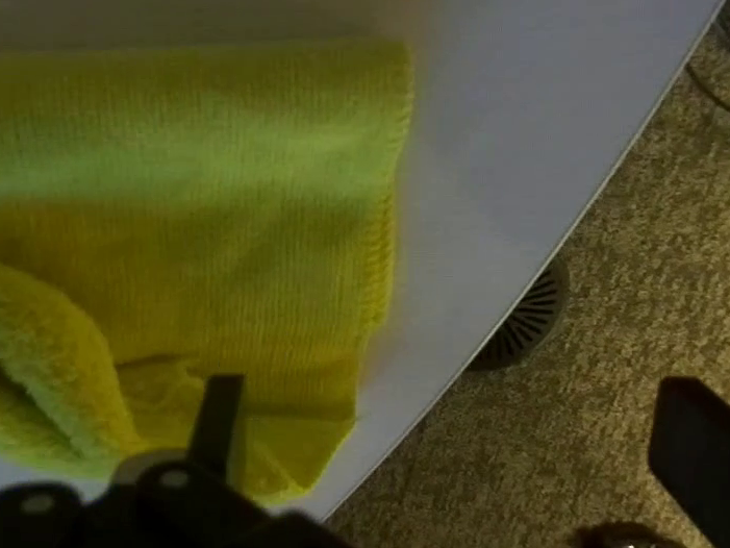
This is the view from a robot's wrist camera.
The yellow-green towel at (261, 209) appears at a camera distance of 19.9 centimeters.
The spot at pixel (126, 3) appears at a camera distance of 17.8 centimeters.
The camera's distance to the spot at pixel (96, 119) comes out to 16.9 centimeters.
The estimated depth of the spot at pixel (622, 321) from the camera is 122.2 centimeters.
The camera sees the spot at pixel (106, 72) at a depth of 16.9 centimeters.
